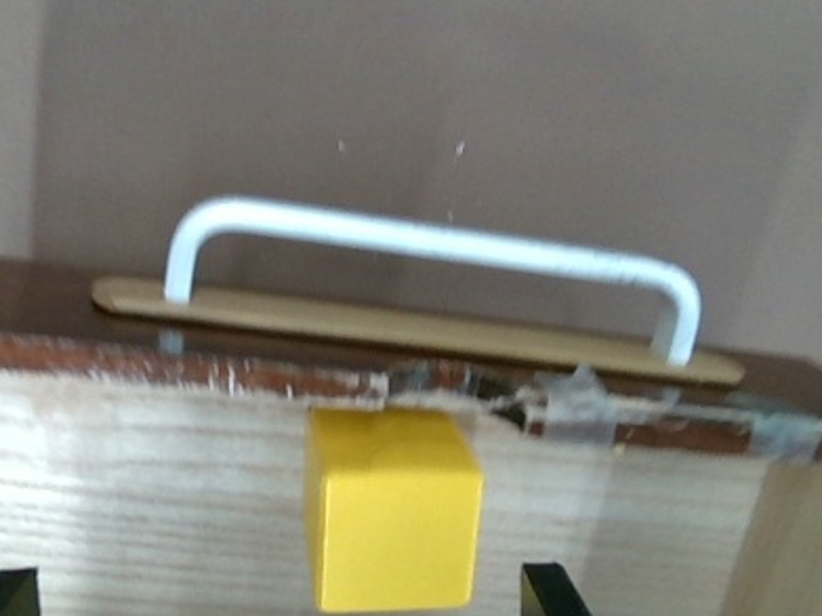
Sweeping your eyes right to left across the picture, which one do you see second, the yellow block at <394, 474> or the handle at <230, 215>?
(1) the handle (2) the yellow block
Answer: (1)
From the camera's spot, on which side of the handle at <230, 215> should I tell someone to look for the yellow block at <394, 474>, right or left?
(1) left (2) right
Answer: (2)
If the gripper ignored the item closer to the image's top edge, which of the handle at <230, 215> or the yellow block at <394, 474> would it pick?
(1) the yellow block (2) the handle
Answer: (1)
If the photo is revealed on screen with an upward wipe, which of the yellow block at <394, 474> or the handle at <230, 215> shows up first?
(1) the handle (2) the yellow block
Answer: (2)
